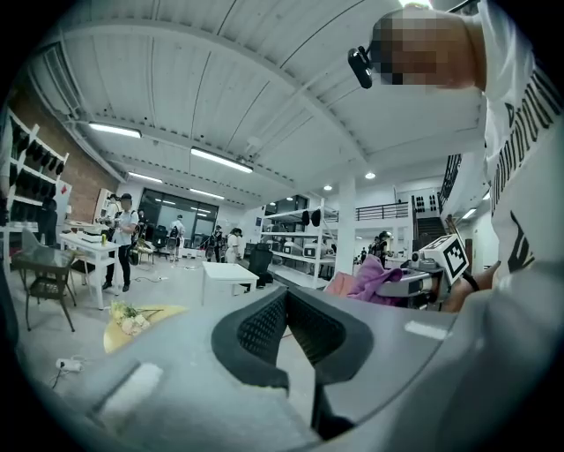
Is the spot at pixel (285, 129) nearer to the camera than the spot at pixel (207, 169), or the other way round?
spot at pixel (285, 129)
What is the distance between the camera and the spot at pixel (336, 150) in feet? Number only.
7.0
At what distance from the camera does the spot at pixel (348, 129) appear in feet? Number only.
5.4
How far does the camera sit from the spot at pixel (254, 120) in feet? Number only.
5.6
Let me know whether the spot at pixel (338, 117) is farther from the camera than 3.5 feet. Write 1 for yes and 0 for no.
1
From the camera, how far is the spot at pixel (370, 131) in feet? Number only.
5.1
